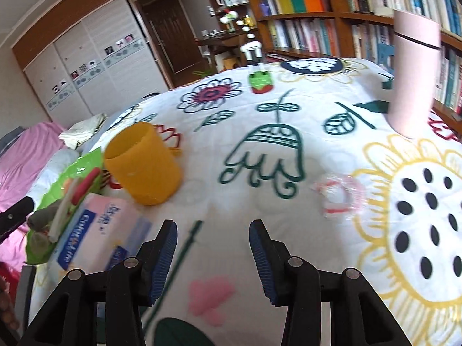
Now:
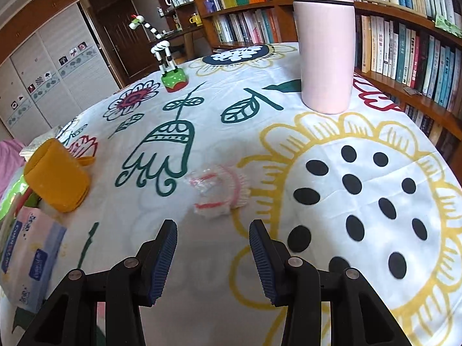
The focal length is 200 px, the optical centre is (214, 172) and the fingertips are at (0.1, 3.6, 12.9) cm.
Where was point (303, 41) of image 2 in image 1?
[398, 71]
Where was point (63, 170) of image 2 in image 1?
[158, 160]
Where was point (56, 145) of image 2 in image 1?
[155, 131]
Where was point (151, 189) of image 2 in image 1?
[269, 190]
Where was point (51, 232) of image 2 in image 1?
[135, 227]
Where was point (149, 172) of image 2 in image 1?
[261, 172]
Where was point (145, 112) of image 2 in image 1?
[234, 109]
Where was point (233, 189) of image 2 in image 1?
[354, 197]
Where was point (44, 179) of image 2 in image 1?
[136, 167]
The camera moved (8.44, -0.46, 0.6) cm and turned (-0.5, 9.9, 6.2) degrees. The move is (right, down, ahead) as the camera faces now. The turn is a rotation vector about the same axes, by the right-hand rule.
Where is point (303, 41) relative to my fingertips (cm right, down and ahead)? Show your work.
In image 1: (398, 71)
Lens distortion: too large to triangulate
Estimated depth ~ 15.4 cm
Right of the camera ~ 9.0 cm
Down from the camera ~ -13.3 cm
Offset = (right, down, depth) - fingertips = (9.0, -13.3, 15.4) - (0.1, 3.6, 12.9) = (8.9, -16.9, 2.5) cm
Between the fingers? no
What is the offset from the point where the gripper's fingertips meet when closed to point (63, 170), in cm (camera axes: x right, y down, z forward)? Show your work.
In image 1: (158, 160)
Lens distortion: too large to triangulate
Estimated depth ~ 18.3 cm
Right of the camera ~ -17.5 cm
Down from the camera ~ -0.3 cm
Offset = (right, down, depth) - fingertips = (-17.5, -0.3, 18.3) - (0.1, 3.6, 12.9) = (-17.6, -3.9, 5.4) cm
Between the fingers? no
